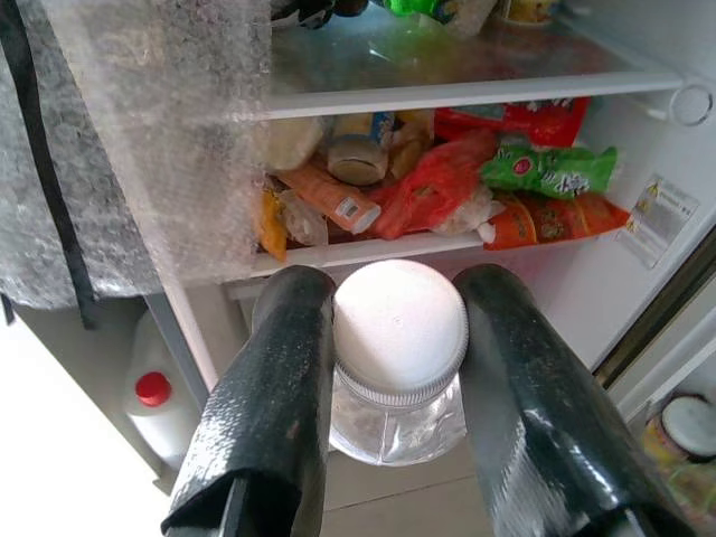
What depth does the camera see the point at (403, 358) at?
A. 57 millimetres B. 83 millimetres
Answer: B. 83 millimetres
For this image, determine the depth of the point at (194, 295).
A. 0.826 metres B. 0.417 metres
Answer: B. 0.417 metres
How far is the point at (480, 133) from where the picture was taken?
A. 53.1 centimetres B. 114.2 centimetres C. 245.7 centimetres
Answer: A. 53.1 centimetres
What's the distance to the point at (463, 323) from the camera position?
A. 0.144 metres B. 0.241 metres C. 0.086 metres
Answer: C. 0.086 metres
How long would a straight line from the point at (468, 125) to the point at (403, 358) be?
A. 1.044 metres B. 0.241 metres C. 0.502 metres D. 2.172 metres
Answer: C. 0.502 metres
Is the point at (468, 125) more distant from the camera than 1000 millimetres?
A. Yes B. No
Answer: B. No
